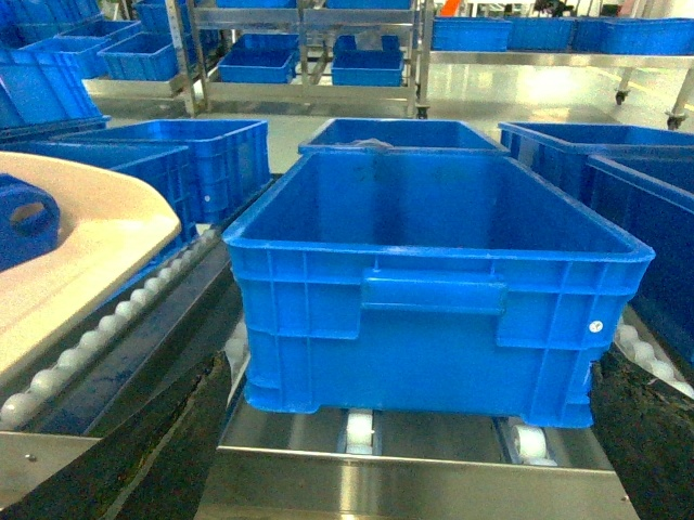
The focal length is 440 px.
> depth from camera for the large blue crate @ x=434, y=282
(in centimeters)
31.2cm
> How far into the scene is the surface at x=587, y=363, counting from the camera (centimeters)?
35.4cm
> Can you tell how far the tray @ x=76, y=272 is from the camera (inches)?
13.8in
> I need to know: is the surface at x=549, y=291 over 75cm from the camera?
No
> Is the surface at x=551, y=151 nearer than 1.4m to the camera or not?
Yes
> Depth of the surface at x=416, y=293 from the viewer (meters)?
0.315m
